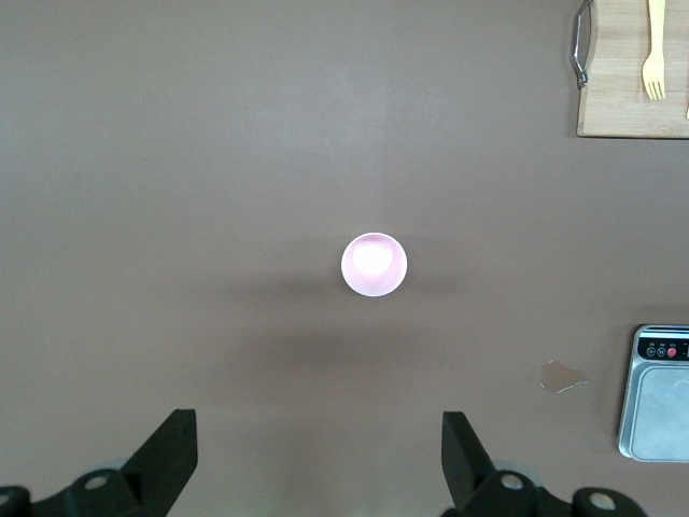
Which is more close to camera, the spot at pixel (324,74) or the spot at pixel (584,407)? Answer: the spot at pixel (324,74)
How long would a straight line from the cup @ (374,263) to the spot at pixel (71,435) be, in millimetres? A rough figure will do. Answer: 517 mm
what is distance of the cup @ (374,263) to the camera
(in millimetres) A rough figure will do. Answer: 564 mm
